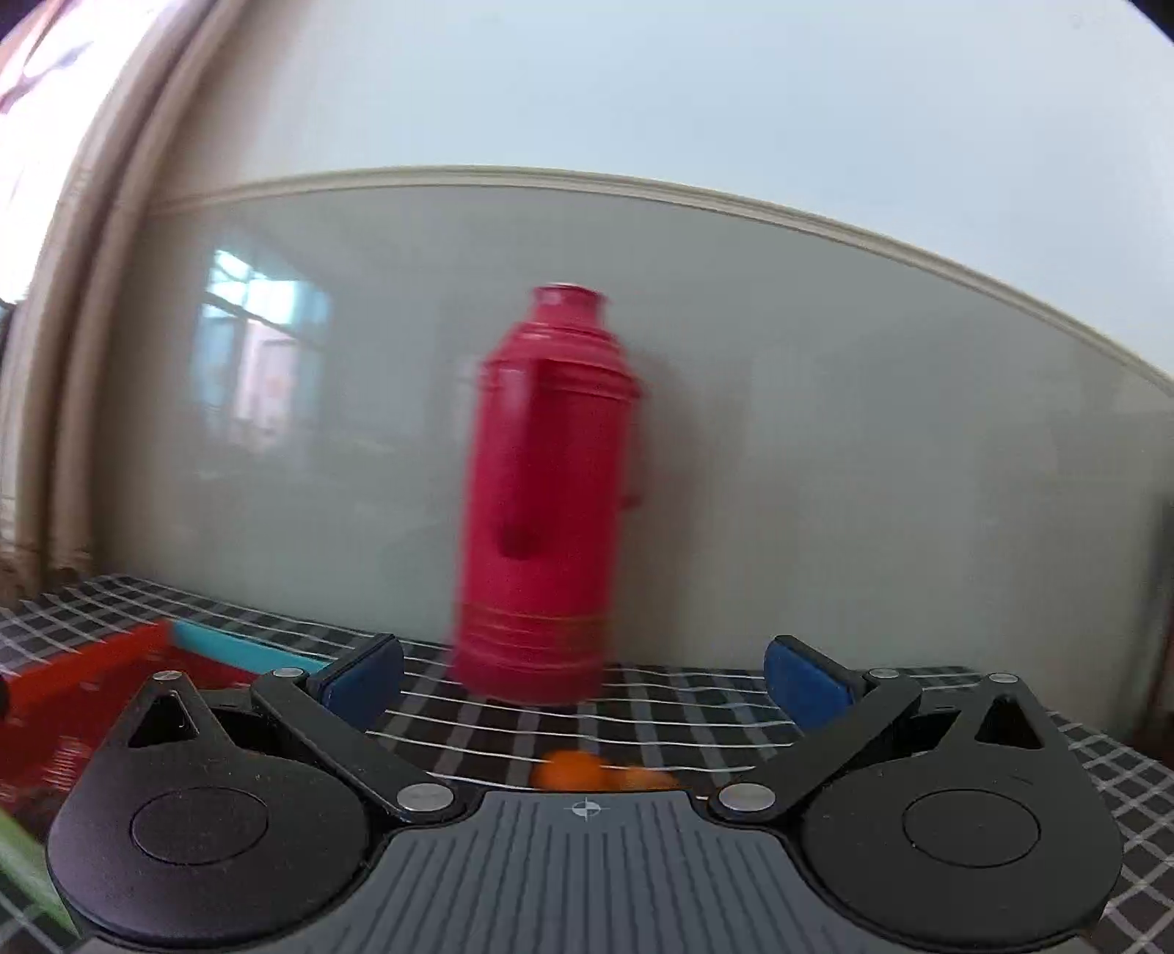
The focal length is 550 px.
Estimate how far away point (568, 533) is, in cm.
43.4
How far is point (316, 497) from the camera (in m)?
0.57
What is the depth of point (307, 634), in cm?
50.4
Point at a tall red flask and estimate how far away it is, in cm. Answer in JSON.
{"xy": [560, 392], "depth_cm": 41.8}
